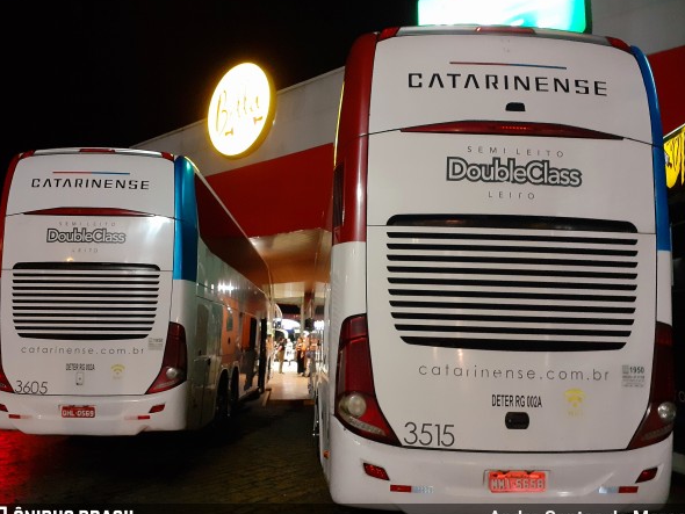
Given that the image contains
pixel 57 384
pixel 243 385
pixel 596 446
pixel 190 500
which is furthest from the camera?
pixel 243 385

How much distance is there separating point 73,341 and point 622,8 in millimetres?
11814

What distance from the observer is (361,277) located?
429 cm

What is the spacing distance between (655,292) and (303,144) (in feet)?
42.2

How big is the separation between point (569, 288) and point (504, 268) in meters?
0.46

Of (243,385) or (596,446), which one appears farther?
(243,385)

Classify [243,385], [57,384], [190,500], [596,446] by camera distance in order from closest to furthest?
1. [596,446]
2. [190,500]
3. [57,384]
4. [243,385]

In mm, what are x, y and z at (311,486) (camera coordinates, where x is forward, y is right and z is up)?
(6724, -331, -2471)

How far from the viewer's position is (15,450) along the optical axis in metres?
8.58

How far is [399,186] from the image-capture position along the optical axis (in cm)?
435

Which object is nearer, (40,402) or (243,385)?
(40,402)

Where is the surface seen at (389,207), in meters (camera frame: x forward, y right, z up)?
(4.33, 0.32, 0.34)

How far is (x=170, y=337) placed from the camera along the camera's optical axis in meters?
7.41

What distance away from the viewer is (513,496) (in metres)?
4.03

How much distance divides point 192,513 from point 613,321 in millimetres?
3935

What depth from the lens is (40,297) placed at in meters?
7.34

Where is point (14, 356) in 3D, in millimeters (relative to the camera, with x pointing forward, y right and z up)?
(7252, -3824, -1164)

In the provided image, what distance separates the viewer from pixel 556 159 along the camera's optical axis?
4.40m

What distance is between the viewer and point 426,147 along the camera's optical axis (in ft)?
14.5

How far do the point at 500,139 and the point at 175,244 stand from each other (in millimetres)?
4442

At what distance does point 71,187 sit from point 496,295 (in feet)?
18.1

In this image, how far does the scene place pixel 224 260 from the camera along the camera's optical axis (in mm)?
10113

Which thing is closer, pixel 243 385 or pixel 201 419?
pixel 201 419
